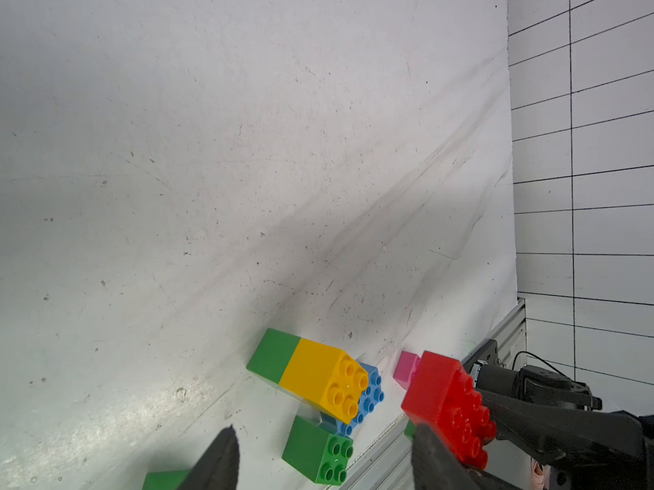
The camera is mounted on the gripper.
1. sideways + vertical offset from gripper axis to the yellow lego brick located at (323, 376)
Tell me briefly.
Shift 0.007m right and 0.055m down.
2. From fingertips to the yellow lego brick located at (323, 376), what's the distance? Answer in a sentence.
The gap from the gripper tips to the yellow lego brick located at (323, 376) is around 0.094m.
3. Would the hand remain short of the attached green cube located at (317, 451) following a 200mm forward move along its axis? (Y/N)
N
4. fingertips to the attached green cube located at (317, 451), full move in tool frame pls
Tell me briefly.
Move 0.004m right, 0.140m down and 0.090m forward.
